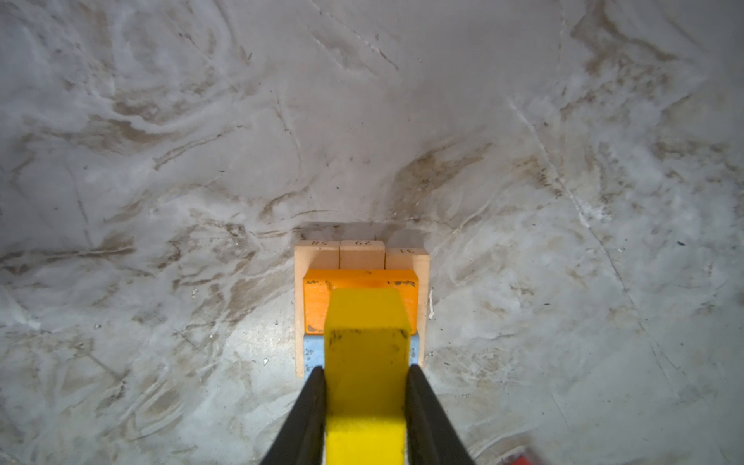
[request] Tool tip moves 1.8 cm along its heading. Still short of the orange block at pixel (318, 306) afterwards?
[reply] yes
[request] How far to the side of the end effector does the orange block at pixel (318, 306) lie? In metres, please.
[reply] 0.022 m left
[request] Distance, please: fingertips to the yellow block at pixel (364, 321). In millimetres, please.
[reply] 24 mm
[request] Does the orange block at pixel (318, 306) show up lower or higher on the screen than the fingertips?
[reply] higher
